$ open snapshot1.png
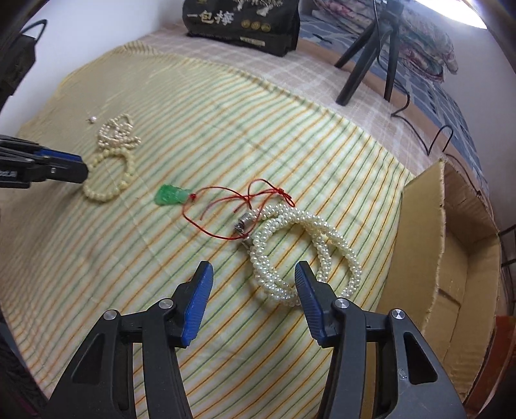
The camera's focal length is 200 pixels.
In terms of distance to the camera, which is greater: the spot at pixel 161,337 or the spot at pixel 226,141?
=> the spot at pixel 226,141
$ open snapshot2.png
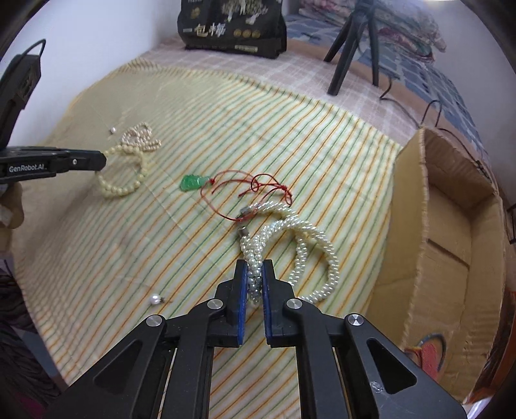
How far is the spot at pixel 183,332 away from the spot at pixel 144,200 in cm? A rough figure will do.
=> 15 centimeters
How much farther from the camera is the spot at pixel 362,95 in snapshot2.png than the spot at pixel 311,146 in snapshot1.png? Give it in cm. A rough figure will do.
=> 7 centimeters
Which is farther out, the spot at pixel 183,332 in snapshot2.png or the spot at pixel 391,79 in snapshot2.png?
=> the spot at pixel 391,79 in snapshot2.png
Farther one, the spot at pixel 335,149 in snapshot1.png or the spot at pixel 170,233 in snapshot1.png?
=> the spot at pixel 335,149 in snapshot1.png
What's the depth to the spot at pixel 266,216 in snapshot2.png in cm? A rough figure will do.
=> 16 centimeters
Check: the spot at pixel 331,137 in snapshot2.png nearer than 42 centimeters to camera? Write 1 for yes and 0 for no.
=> 1
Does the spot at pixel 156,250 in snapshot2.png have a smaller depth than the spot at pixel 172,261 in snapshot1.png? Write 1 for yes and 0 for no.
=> 0
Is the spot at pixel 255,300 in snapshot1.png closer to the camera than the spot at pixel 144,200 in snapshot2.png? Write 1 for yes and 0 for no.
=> 1
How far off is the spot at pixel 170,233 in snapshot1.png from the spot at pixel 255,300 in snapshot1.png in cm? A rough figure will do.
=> 7 centimeters
